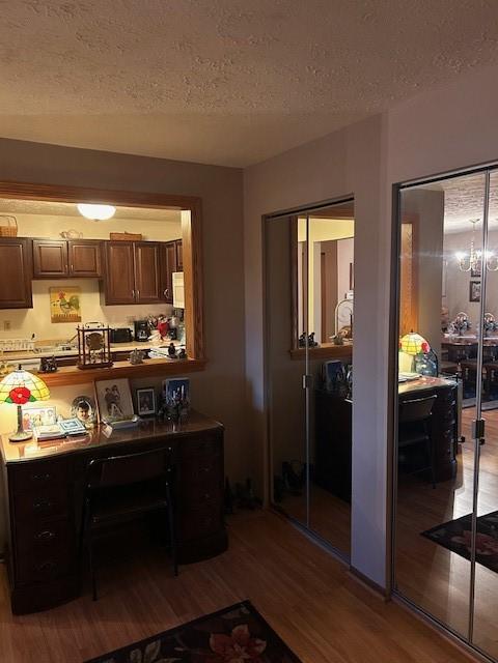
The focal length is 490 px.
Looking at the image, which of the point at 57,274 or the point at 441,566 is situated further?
the point at 57,274

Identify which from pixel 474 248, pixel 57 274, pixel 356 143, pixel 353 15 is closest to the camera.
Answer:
pixel 353 15

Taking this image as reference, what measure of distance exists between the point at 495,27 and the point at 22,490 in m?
2.86

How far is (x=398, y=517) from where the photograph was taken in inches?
103

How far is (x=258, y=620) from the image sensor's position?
2.51 metres

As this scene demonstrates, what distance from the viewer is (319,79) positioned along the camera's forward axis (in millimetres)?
2051

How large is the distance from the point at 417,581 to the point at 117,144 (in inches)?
118

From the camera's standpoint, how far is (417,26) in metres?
1.63

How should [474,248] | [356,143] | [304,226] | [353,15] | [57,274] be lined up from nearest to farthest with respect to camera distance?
[353,15] < [474,248] < [356,143] < [304,226] < [57,274]

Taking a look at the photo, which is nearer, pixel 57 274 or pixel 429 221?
pixel 429 221

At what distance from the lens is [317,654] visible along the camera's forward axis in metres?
2.28

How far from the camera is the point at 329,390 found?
3.23 metres

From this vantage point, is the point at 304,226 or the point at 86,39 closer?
the point at 86,39

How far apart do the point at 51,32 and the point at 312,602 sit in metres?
2.82

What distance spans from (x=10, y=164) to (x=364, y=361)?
2.31m

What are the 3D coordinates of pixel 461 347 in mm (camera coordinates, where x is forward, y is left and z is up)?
(2293, -986, -75)

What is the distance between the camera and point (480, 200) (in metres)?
2.10

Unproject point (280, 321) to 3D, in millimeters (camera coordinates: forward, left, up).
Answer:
(3502, -225, 70)

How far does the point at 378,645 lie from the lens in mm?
2316

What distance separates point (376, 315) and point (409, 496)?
3.17 feet

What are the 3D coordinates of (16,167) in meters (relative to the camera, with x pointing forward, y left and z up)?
(2.88, 1.36, 0.96)

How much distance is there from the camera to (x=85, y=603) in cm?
267

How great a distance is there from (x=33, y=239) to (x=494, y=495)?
16.6 feet
